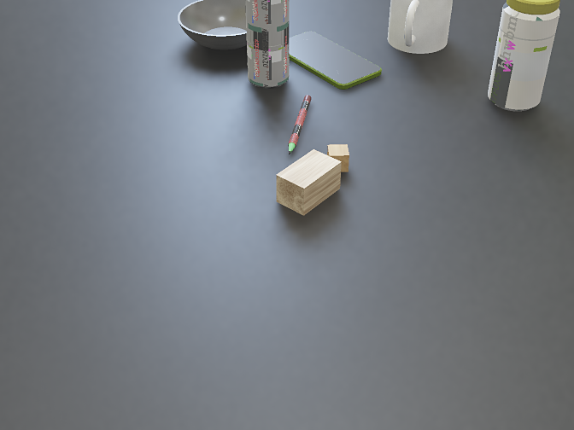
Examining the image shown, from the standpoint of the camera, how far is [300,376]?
643mm

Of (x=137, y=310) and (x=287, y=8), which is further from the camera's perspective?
(x=287, y=8)

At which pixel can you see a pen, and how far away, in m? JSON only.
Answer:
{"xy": [299, 123], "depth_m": 0.932}

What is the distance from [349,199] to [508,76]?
0.267 meters

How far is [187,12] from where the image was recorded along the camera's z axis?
1125 millimetres

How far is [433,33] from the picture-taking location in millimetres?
1074

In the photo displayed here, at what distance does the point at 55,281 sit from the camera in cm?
73.1

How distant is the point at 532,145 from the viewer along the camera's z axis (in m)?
0.910

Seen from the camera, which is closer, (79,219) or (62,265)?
(62,265)

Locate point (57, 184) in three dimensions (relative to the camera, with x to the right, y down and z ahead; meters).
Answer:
(-0.247, -0.033, 0.851)

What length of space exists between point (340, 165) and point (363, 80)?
23.6 centimetres

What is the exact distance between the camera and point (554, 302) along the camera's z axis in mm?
711

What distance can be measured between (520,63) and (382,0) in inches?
14.40

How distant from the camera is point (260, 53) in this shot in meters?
0.982

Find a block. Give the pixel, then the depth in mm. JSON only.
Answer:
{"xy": [308, 182], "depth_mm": 796}

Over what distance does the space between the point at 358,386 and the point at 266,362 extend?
3.07 inches

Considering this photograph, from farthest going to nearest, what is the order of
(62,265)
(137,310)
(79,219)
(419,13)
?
(419,13)
(79,219)
(62,265)
(137,310)

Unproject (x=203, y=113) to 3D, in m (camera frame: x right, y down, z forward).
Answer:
(-0.102, -0.124, 0.968)

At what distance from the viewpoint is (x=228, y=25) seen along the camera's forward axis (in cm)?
115.1

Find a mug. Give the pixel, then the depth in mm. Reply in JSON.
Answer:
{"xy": [419, 25], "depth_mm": 1065}
